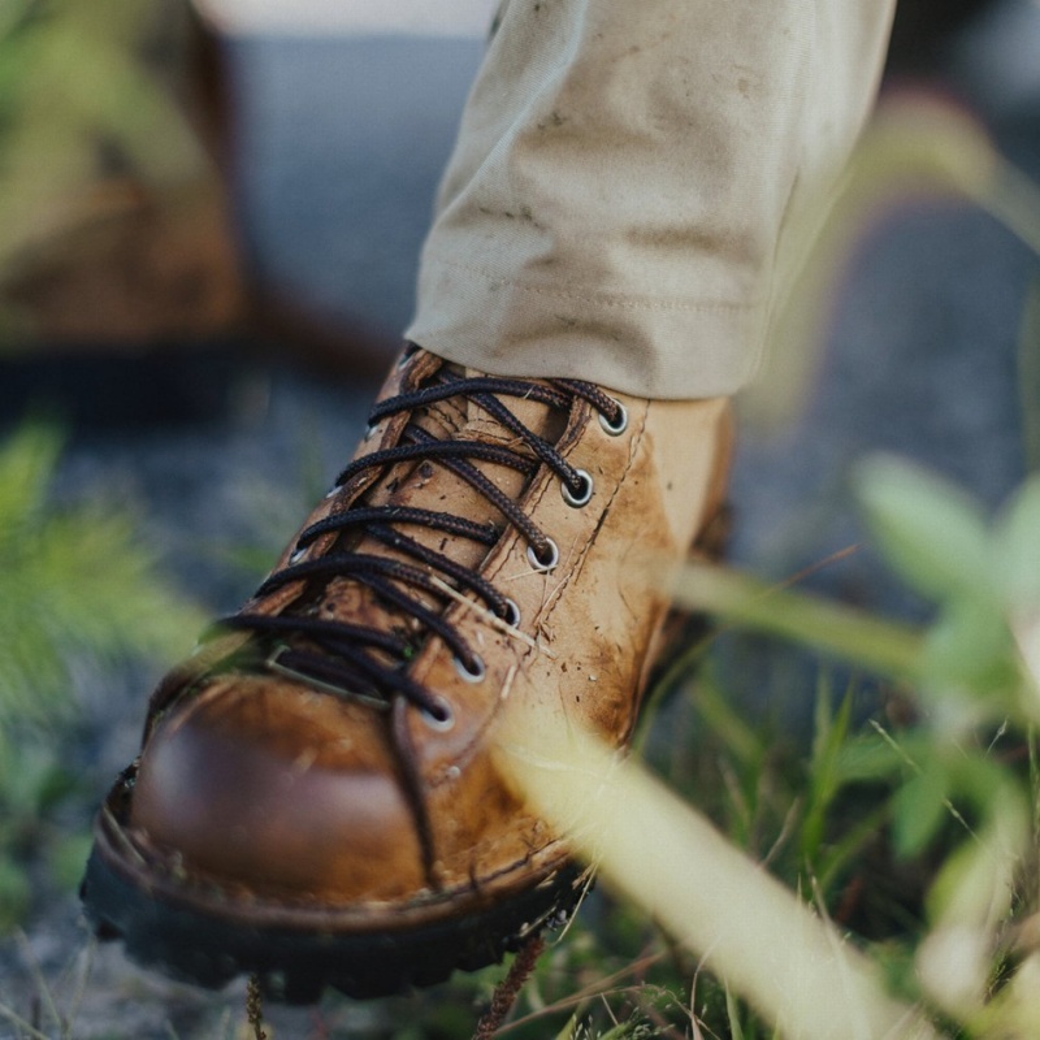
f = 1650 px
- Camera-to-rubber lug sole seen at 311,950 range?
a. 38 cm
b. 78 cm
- a. 38 cm
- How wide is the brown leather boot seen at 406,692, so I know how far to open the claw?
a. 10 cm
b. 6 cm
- a. 10 cm
